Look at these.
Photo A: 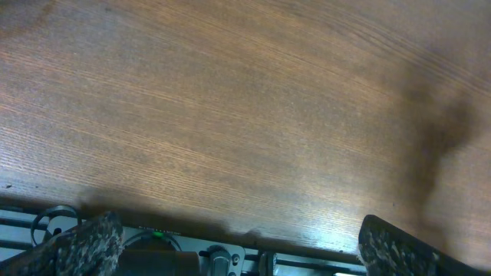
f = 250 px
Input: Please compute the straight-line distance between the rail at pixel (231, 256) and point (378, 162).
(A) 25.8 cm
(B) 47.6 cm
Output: A
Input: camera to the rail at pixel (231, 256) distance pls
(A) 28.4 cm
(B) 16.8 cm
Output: A
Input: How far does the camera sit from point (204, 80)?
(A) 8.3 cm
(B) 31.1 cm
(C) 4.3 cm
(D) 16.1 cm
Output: B
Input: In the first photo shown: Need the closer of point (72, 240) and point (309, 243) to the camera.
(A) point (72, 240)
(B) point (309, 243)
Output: A
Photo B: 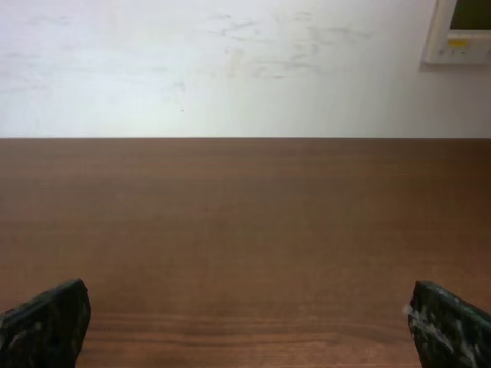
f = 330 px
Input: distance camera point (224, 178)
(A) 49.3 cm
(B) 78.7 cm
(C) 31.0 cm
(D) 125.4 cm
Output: A
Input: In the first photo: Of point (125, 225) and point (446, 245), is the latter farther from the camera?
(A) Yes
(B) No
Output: A
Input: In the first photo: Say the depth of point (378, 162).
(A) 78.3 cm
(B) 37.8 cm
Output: B
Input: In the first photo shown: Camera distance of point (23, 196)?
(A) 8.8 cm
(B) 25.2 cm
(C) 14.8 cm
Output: B
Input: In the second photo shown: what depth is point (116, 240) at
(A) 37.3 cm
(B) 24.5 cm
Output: A
